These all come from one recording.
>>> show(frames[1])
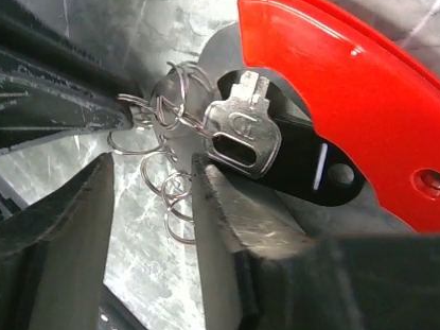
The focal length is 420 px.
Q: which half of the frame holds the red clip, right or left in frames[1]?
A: right
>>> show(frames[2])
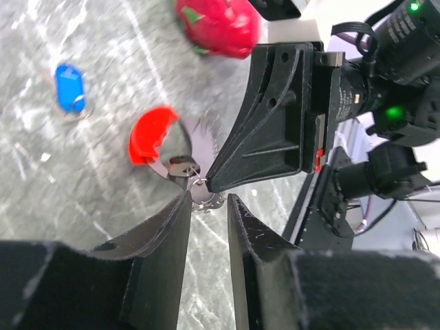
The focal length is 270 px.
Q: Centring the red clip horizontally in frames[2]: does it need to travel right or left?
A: right
